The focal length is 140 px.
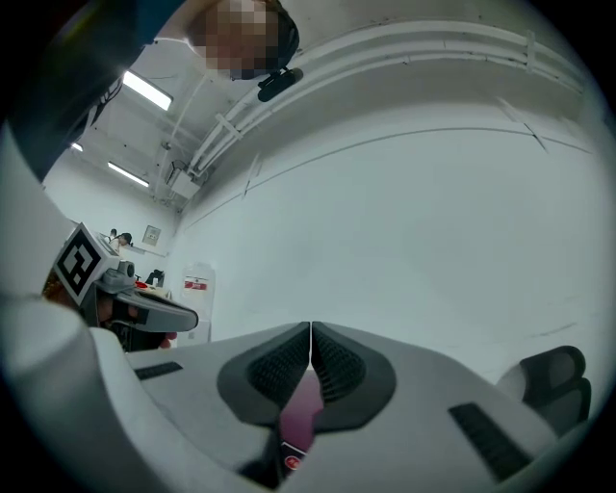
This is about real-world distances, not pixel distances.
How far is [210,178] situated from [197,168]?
942mm

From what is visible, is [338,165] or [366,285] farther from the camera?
[338,165]

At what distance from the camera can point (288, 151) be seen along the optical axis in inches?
50.65

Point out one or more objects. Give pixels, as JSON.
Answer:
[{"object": "purple cooker", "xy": [299, 415]}]

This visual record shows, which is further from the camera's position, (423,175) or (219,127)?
(219,127)

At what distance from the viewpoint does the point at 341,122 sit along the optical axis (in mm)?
1059

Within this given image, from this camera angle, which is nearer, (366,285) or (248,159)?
(366,285)

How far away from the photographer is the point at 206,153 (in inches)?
65.06

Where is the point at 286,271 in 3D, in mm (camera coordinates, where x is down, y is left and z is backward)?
(120, 133, -782)

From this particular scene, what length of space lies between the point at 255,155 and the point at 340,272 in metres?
1.939

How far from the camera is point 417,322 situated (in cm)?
41.0

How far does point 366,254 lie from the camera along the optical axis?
0.588 metres

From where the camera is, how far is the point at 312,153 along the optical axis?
1.007 m

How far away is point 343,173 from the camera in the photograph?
0.794 m

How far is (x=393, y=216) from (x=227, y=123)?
5.989ft

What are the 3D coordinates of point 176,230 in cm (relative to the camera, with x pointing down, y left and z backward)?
(-58.5, 421.2, -358.8)

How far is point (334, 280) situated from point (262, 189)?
41.85 inches

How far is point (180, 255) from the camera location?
7.733 feet
